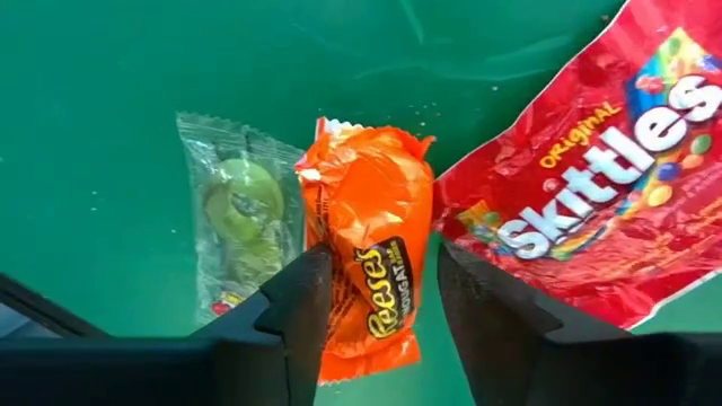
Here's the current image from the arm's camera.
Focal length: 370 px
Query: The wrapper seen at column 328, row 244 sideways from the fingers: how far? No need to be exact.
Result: left 0.02 m
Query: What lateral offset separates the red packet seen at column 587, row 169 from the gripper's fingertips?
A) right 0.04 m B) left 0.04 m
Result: A
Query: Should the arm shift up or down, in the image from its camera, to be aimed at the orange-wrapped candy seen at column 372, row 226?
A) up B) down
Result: A
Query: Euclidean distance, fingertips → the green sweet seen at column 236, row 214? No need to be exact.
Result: 0.05 m
